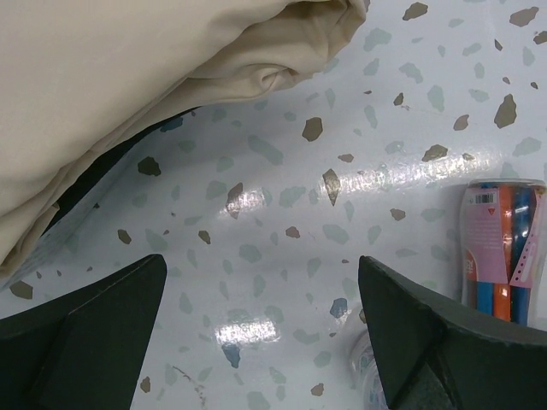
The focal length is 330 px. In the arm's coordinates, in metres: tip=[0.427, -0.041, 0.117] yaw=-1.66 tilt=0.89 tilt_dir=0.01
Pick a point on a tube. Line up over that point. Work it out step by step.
Tube: at (502, 248)
Going straight down, the gripper lands at: (282, 245)
Error right in the picture ~ 0.138 m
Error up in the picture ~ 0.003 m
Picture right, in the arm's axes = (cos(yaw), sin(yaw)) = (cos(-1.66), sin(-1.66)) = (-0.089, -0.996)
Picture up, in the arm's axes = (-sin(yaw), cos(yaw)) = (0.996, -0.089)
Move = error right * picture right + error up * picture up = 0.138 * (-0.089, -0.996) + 0.003 * (0.996, -0.089) = (-0.009, -0.138) m
Goal = tip + move = (0.427, -0.041) + (-0.009, -0.138) = (0.418, -0.179) m
Distance to move = sqrt((-0.009)**2 + (-0.138)**2) = 0.138 m
Lined up to begin with (within 0.02 m)? 0.138 >= 0.02, so no
